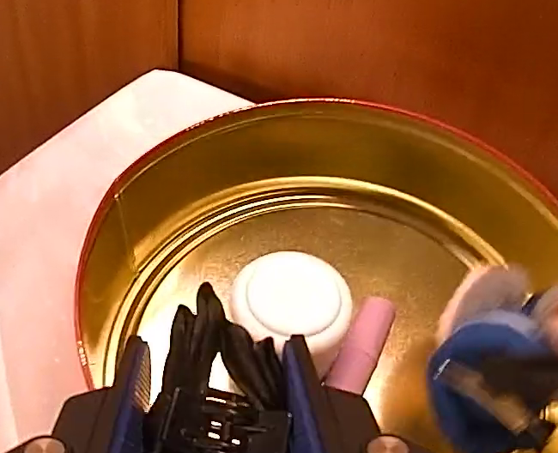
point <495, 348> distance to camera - 18.4 centimetres
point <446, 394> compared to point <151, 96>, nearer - point <446, 394>
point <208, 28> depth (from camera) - 46.1 centimetres
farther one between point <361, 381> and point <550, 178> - point <550, 178>
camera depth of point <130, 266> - 28.5 centimetres
